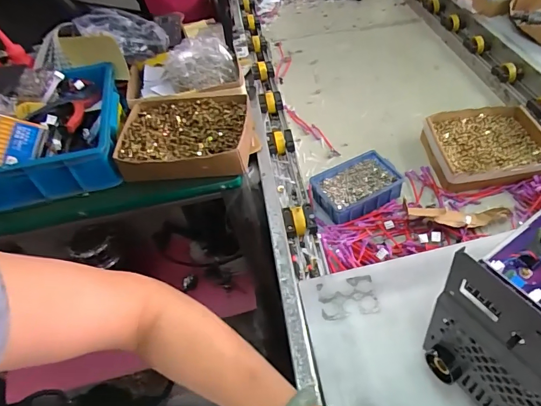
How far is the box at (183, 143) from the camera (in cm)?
73.0
